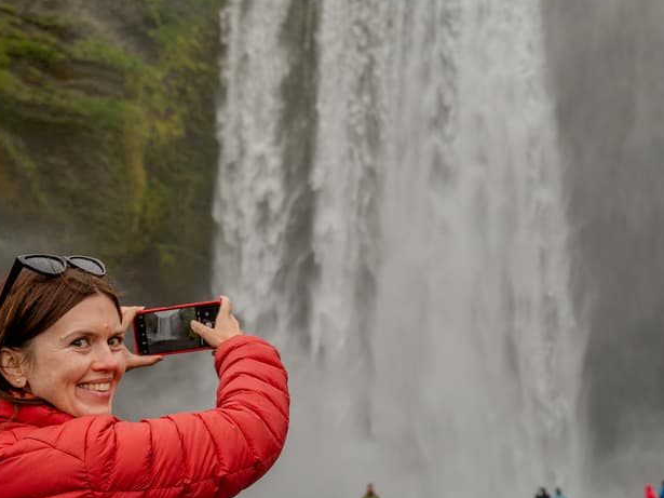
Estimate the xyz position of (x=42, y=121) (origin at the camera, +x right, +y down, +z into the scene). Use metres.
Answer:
(-10.48, -4.63, 34.47)

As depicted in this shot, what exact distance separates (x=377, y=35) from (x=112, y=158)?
1227cm

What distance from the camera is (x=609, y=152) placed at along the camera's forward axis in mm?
34594

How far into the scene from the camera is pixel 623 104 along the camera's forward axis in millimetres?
34837

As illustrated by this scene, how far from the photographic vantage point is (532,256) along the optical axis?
33727 mm

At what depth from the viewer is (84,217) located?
34.7m

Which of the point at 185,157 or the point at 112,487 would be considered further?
the point at 185,157

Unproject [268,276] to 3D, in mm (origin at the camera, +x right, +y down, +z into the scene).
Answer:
(-2494, 1084, 36772)

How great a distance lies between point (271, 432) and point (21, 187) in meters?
33.8

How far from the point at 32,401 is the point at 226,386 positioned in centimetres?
43

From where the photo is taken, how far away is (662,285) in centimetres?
3292

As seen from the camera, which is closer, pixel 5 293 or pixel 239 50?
pixel 5 293

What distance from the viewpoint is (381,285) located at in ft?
117

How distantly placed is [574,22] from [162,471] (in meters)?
37.4

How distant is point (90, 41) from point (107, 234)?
775 cm

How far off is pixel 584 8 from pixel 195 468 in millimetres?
37762

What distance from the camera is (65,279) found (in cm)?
222

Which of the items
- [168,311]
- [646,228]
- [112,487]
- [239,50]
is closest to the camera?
[112,487]

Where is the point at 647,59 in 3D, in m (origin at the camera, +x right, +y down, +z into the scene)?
(12.28, -7.36, 34.99)

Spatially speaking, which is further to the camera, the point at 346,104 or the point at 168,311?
the point at 346,104

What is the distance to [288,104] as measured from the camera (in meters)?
39.8

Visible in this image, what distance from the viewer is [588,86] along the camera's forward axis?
35.6 m

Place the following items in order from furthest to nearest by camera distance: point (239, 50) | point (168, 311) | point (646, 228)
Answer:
point (239, 50)
point (646, 228)
point (168, 311)
